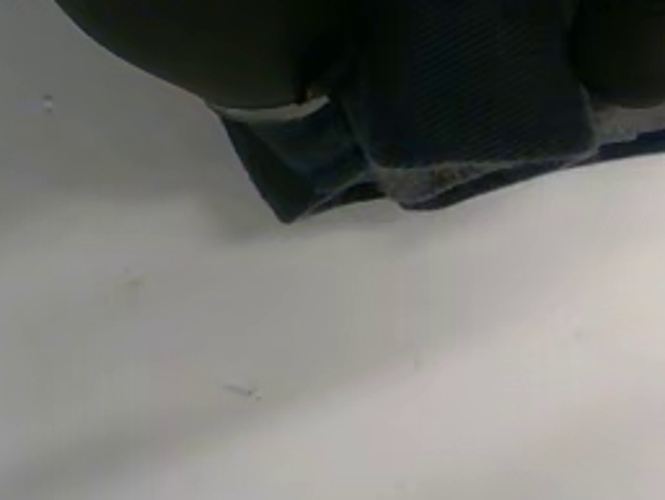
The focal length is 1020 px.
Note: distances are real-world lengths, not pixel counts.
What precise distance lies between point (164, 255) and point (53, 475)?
0.037 m

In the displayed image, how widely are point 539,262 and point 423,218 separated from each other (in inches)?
1.12

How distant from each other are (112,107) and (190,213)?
2.2 centimetres

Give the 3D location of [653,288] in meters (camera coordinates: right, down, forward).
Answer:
(0.070, 0.009, 0.218)

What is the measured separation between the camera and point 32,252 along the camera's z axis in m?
0.167

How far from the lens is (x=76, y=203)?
16.9 centimetres

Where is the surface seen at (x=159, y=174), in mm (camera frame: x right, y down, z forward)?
(-28, -13, 174)

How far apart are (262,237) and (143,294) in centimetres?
2.2

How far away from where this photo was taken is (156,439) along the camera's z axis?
0.175 m

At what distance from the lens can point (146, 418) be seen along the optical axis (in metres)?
0.174

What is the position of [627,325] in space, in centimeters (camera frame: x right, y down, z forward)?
(6.3, 1.6, 21.5)

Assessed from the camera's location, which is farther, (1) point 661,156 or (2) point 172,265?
(1) point 661,156

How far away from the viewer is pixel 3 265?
6.50 inches

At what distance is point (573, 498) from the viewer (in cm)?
21.0

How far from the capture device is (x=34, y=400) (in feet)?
0.550

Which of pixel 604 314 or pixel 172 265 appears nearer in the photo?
pixel 172 265

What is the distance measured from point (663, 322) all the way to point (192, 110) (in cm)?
11.2

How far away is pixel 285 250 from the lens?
0.184 metres

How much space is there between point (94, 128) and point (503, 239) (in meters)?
0.081

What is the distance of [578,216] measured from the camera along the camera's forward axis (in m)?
0.209
